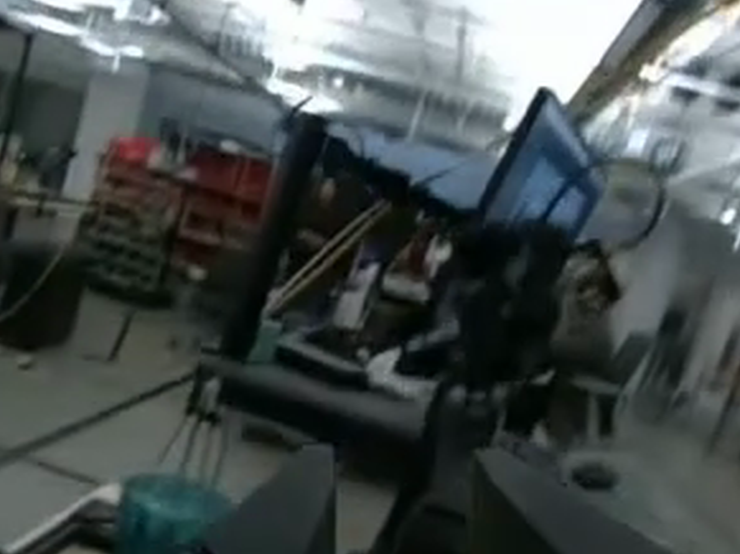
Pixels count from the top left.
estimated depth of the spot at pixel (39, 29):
511.1 centimetres.
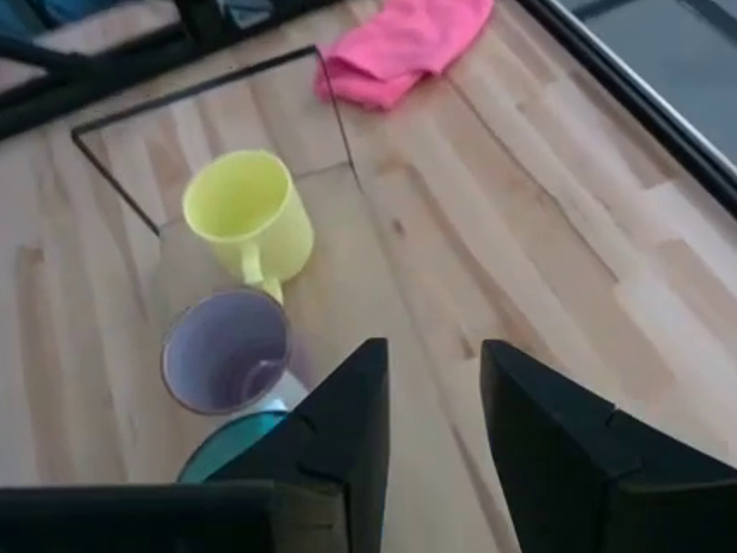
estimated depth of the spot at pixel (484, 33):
67.4 centimetres.
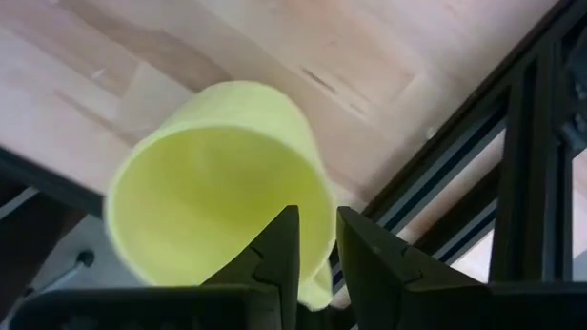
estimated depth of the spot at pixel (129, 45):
17.4 centimetres.
